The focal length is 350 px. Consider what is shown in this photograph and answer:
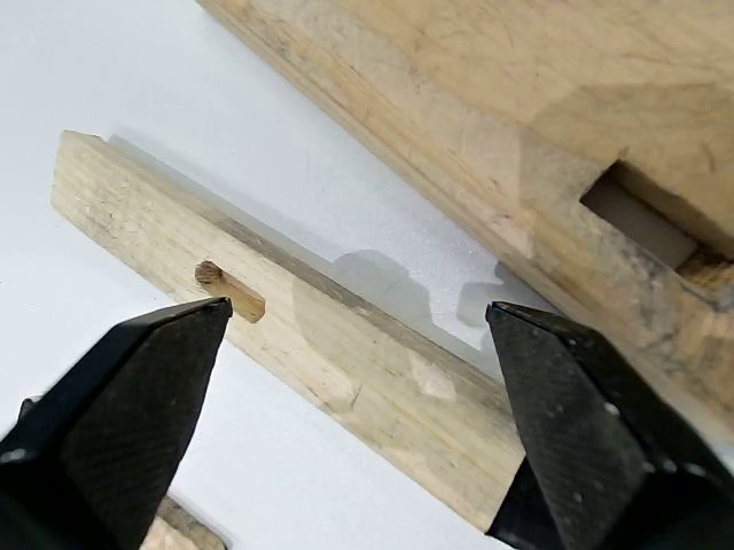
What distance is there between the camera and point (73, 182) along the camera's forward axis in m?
0.146

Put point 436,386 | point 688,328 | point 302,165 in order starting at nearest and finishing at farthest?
point 688,328 → point 436,386 → point 302,165

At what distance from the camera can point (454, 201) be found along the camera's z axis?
4.04 inches

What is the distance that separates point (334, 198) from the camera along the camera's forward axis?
0.135 m

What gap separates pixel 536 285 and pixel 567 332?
1.28 inches

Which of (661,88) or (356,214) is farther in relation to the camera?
(356,214)

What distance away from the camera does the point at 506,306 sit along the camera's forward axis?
8.3 cm

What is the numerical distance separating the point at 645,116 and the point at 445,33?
0.178ft

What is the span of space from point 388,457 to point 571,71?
0.383 ft

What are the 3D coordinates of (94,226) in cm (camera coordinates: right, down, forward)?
(-11.3, -2.8, 14.4)

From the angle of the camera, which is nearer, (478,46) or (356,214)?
(478,46)

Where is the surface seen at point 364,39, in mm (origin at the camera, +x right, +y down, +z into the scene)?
(-1, -77, 105)

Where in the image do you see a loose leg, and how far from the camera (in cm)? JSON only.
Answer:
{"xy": [287, 331], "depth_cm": 11.9}

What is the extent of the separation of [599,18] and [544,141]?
1.14 inches

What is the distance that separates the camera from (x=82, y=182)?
0.145 metres

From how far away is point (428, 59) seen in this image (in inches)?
3.84

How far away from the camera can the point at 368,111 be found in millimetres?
111

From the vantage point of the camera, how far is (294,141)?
0.140 metres
